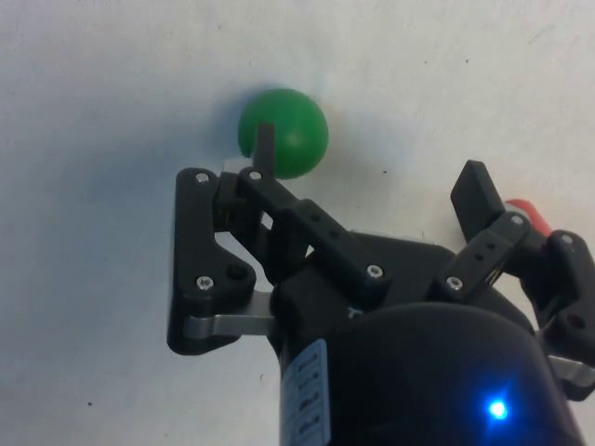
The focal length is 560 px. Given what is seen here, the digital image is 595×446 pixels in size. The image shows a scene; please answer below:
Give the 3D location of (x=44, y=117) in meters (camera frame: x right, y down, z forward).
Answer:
(-0.133, -0.060, 0.298)

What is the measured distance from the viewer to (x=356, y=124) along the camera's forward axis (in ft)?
1.006

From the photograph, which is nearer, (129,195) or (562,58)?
(562,58)

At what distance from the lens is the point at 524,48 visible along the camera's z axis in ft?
0.937

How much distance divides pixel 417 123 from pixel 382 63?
4.0 cm

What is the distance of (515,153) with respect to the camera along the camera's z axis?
0.322m

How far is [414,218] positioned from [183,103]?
5.99 inches

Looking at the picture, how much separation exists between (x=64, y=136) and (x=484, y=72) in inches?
8.78

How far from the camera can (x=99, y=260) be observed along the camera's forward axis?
1.168 ft

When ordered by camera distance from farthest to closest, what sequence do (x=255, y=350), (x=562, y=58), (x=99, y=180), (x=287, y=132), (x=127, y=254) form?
(x=255, y=350)
(x=127, y=254)
(x=99, y=180)
(x=562, y=58)
(x=287, y=132)

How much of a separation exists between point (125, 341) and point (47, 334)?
2.05 inches

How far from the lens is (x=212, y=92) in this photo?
293mm

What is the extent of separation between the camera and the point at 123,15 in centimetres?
26.9

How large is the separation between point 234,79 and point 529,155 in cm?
17.0

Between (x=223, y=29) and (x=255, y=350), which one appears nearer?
(x=223, y=29)

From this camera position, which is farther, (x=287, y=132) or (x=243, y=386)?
(x=243, y=386)

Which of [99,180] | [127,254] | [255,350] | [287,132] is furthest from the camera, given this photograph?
[255,350]

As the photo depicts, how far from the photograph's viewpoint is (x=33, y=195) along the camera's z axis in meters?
0.326

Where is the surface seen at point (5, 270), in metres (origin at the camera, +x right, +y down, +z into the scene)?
(-0.185, 0.024, 0.358)

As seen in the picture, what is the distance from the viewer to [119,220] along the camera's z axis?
13.34 inches

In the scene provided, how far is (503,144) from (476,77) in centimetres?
4.5

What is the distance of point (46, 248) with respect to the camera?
0.349m

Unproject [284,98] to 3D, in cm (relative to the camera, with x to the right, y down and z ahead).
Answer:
(-0.7, -6.4, 26.8)
